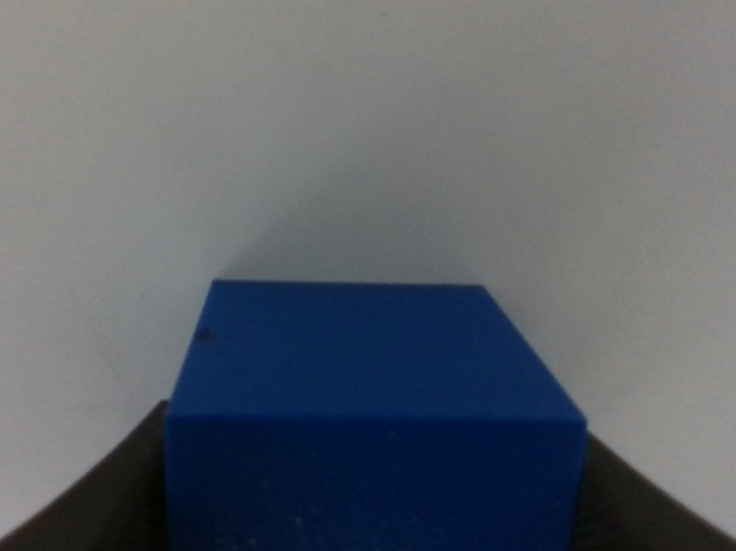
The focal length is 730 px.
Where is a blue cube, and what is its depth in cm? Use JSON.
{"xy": [373, 402], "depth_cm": 9.5}
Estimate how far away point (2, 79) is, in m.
0.132
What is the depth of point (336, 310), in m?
0.130
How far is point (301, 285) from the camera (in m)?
0.144
